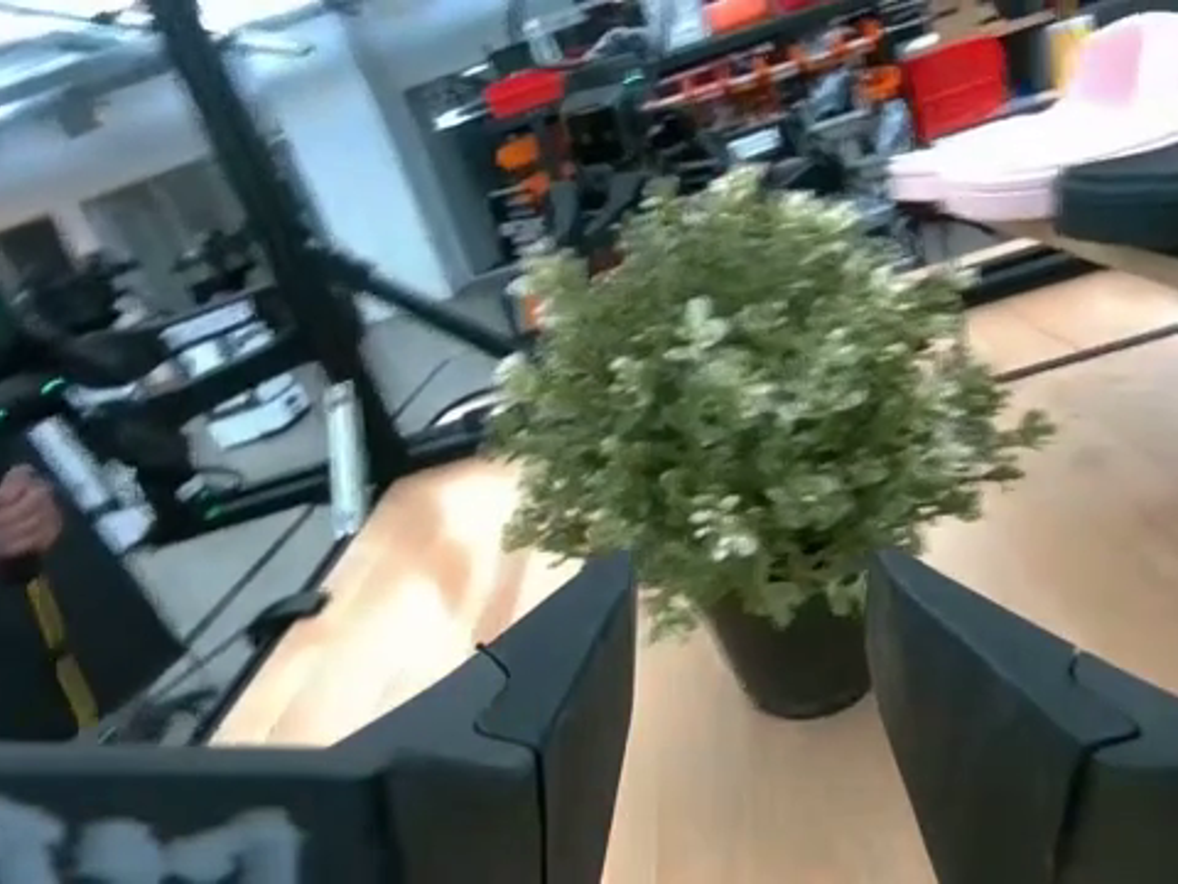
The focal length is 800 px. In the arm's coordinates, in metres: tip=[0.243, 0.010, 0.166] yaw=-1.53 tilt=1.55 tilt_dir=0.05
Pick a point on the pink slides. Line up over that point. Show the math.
Pink slides: at (1159, 87)
Going straight down, the gripper lands: below the picture
Gap right in the picture ≈ 0.253 m
Gap up in the picture ≈ 0.348 m
Picture right, in the arm's axes = (cos(yaw), sin(yaw)) = (cos(-1.53), sin(-1.53)) = (0.041, -0.999)
Picture up, in the arm's axes = (-sin(yaw), cos(yaw)) = (0.999, 0.041)
Move = gap right × picture right + gap up × picture up = 0.253 × (0.041, -0.999) + 0.348 × (0.999, 0.041) = (0.358, -0.238) m
Target = tip + move = (0.243, 0.010) + (0.358, -0.238) = (0.601, -0.228) m
Length of the move = √(0.358² + (-0.238)²) = 0.430 m
Lined up to begin with (within 0.02 m)? 0.430 ≥ 0.02, so no
